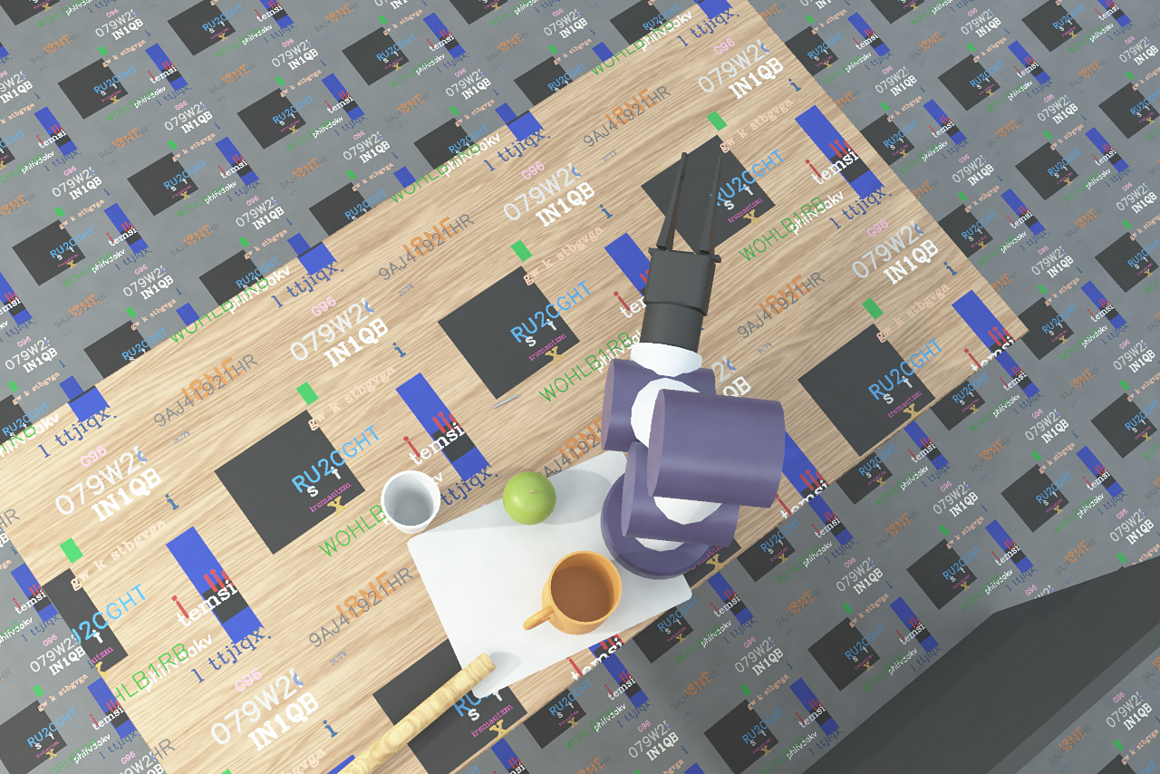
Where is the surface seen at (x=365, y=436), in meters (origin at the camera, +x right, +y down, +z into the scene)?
(-0.267, 0.062, 1.739)

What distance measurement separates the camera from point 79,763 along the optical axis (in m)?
2.29

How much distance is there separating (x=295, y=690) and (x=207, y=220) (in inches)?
47.61

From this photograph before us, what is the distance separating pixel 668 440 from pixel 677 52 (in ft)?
2.61

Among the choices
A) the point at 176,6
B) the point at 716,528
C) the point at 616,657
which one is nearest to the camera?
the point at 716,528

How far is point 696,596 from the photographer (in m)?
2.48

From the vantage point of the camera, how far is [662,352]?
1609 millimetres

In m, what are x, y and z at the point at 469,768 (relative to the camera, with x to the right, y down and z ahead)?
(-0.186, 0.643, 2.356)

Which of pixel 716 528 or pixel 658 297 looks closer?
pixel 716 528

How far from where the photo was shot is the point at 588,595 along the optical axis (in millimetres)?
1706

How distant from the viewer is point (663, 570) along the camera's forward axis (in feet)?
5.55

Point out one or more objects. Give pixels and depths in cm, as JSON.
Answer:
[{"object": "mug", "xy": [578, 594], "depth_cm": 170.5}]

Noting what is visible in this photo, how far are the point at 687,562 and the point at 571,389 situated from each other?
268 mm

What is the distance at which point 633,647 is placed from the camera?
244.3 cm

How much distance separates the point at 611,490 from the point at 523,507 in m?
0.12

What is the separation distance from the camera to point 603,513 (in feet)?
5.61

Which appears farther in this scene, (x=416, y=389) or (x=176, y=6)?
(x=176, y=6)

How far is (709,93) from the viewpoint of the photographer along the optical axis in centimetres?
192.7
